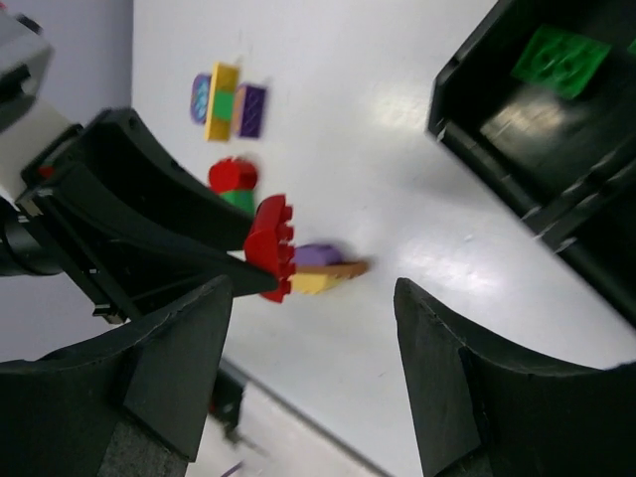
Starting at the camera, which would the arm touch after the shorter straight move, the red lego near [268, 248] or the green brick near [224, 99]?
the red lego
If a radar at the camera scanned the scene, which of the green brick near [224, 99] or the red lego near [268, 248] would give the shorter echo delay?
the red lego
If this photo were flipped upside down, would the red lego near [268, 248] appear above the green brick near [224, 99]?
yes
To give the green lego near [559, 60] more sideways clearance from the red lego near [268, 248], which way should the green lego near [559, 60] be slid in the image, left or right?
right
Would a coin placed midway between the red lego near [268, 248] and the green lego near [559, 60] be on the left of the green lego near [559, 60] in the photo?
yes
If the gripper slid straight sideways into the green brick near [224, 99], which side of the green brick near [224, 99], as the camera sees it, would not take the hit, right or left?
left
